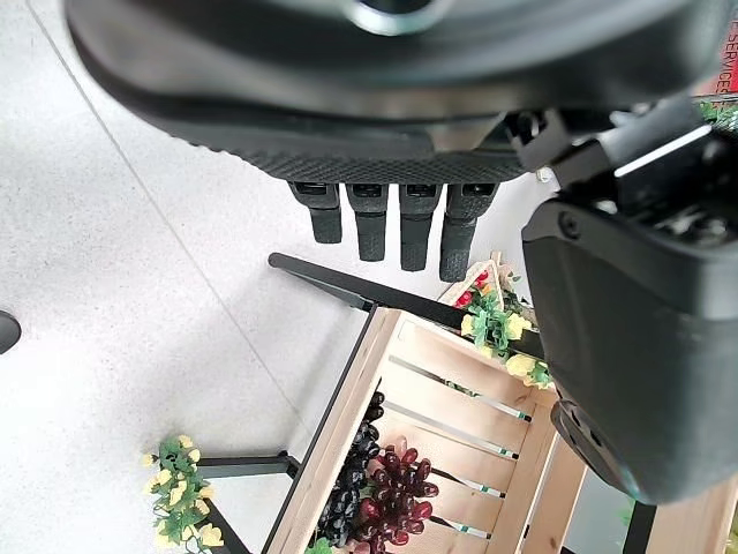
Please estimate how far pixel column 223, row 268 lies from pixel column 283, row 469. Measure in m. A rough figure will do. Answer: 0.49
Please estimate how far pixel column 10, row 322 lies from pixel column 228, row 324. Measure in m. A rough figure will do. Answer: 0.30
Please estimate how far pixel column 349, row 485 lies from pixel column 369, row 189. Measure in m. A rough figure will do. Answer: 0.43
